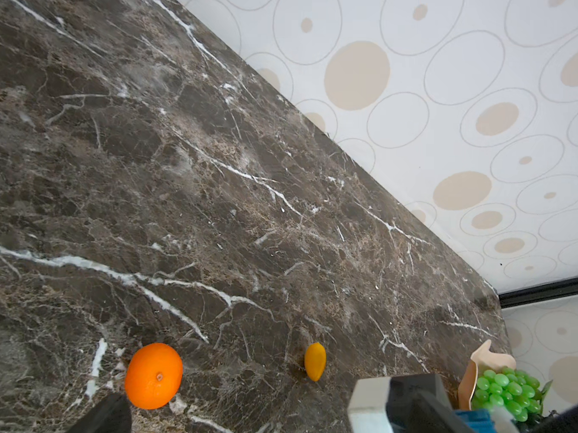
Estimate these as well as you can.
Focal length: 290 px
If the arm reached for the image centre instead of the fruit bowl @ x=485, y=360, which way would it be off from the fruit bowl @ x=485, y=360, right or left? Left
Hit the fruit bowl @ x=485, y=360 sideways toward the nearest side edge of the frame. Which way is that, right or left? Right
